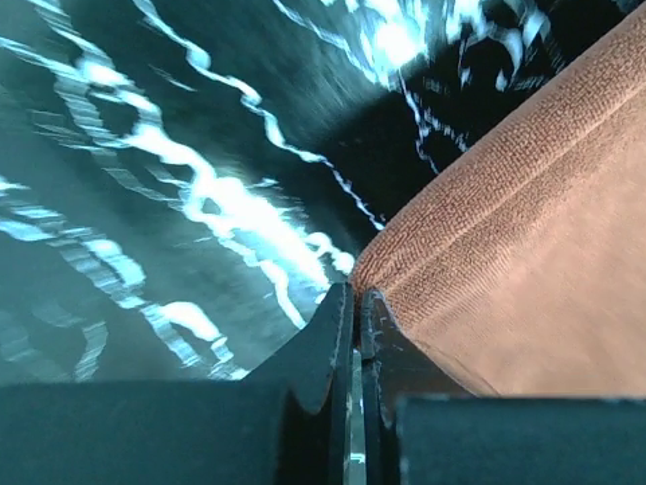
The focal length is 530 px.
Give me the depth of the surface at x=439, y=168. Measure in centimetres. Depth: 23 cm.
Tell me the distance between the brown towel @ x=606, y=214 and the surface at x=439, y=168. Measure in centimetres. Around 7 cm.
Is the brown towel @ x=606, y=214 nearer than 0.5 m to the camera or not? Yep.
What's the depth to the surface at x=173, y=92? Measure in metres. Maybe 0.21 m.
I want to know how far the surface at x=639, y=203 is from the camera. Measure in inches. The depth is 8 in.
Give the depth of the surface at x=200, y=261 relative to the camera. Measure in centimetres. I'd estimate 23 cm.
